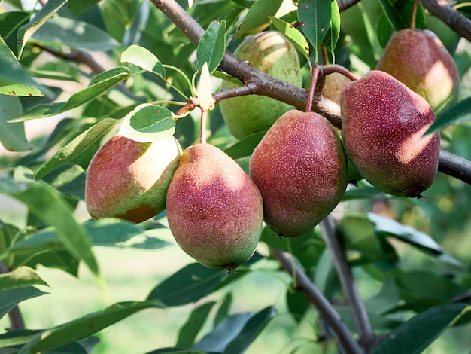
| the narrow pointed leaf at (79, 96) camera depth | 61.9 cm |
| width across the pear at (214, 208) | 6.1 cm |
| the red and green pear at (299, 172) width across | 6.5 cm |
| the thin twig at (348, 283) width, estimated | 1.4 cm |
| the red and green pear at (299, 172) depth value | 61.4 cm |
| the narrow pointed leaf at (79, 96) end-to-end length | 8.5 cm |
